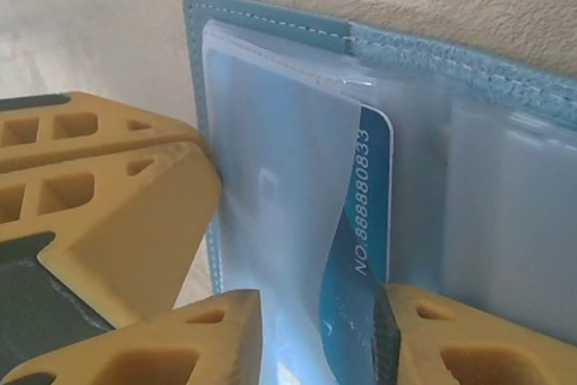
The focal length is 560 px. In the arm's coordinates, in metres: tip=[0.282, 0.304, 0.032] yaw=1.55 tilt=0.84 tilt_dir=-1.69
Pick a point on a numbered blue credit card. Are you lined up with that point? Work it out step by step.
Numbered blue credit card: at (364, 229)
Spot straight below the gripper: (354, 292)
Gap right in the image ≈ 0.002 m
Gap up in the image ≈ 0.014 m
Image right, in the arm's axes = (cos(yaw), sin(yaw)) = (cos(1.55), sin(1.55)) = (0.021, 1.000)
Image up, in the arm's axes = (-sin(yaw), cos(yaw)) = (-1.000, 0.021)
Move = gap right * image right + gap up * image up = 0.002 * (0.021, 1.000) + 0.014 * (-1.000, 0.021) = (-0.014, 0.002) m
Goal = tip + move = (0.282, 0.304) + (-0.014, 0.002) = (0.268, 0.306) m
Distance to move = sqrt((-0.014)^2 + 0.002^2) = 0.014 m
Lined up (within 0.02 m)? 0.014 < 0.02, so yes
